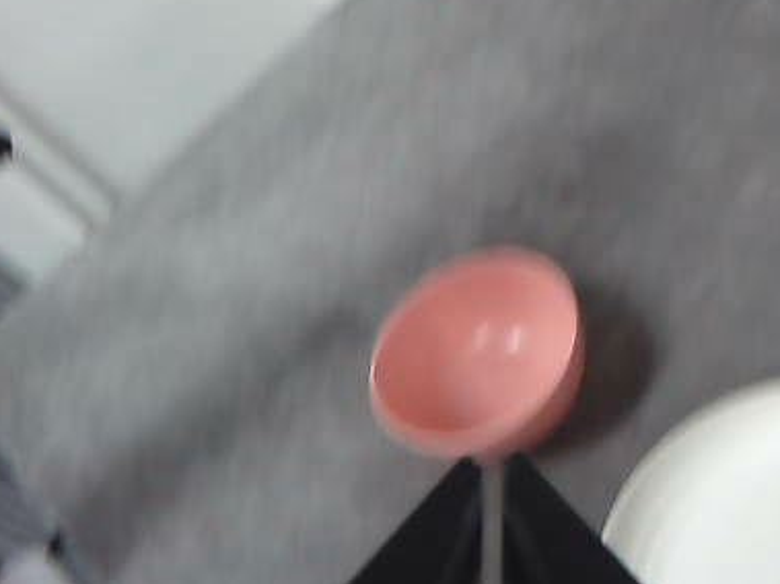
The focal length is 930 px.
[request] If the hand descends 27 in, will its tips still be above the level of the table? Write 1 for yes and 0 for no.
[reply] 0
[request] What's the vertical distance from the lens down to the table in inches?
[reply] Approx. 16.3 in
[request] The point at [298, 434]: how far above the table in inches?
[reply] Approx. 0.0 in
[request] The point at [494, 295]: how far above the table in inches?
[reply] Approx. 1.4 in
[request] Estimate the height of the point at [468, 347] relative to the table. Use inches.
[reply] Approx. 0.7 in
